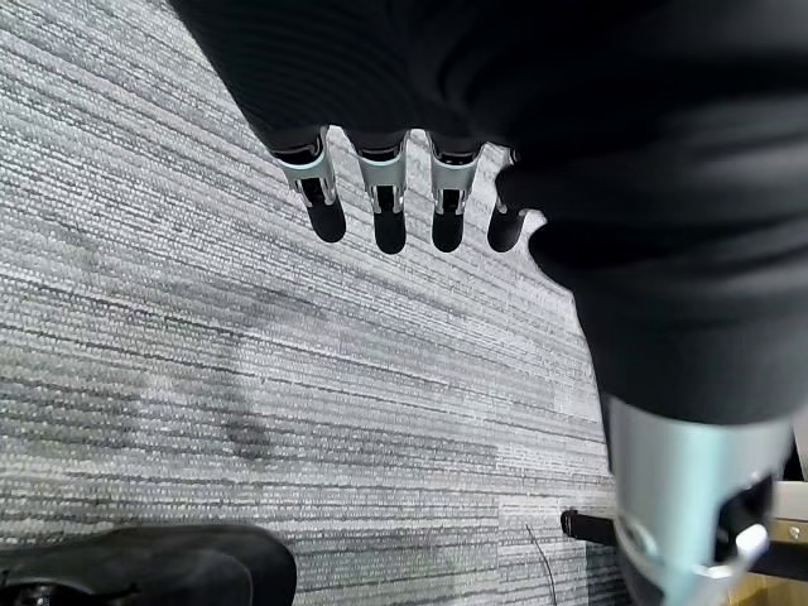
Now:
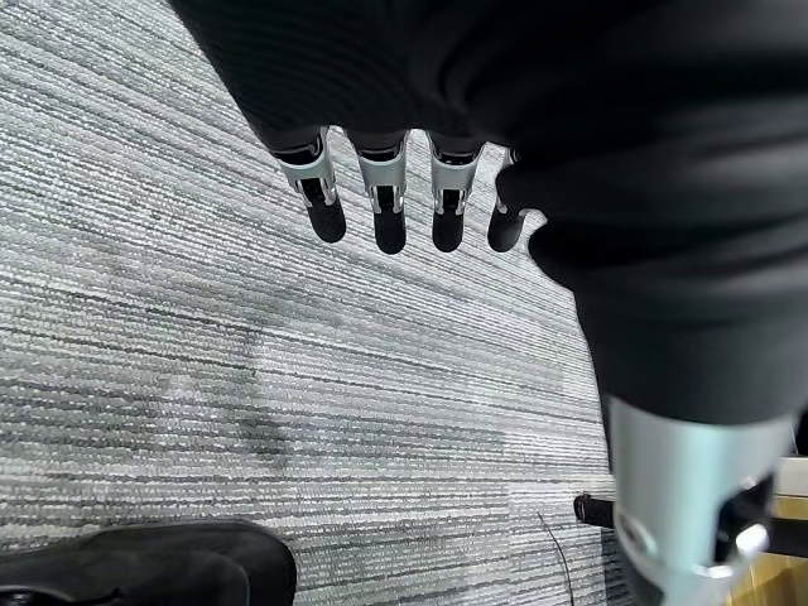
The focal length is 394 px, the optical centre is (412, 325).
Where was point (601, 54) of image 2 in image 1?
on the gripper
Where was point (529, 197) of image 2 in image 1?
on the gripper
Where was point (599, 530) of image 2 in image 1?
[583, 545]
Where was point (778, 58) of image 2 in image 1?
on the gripper
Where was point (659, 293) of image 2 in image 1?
on the gripper
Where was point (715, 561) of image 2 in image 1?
on the gripper
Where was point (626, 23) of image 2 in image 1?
on the gripper
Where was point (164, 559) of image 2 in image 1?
[176, 558]
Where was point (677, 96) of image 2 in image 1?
on the gripper
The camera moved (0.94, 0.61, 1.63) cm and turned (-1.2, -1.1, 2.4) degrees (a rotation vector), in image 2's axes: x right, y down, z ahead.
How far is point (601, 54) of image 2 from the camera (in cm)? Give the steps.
Same point in image 1: it moves with the camera, so can't triangulate
Depth by eye: about 4.4 cm
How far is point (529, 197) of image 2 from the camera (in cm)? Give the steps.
Same point in image 1: it moves with the camera, so can't triangulate
Depth by eye: about 6.3 cm
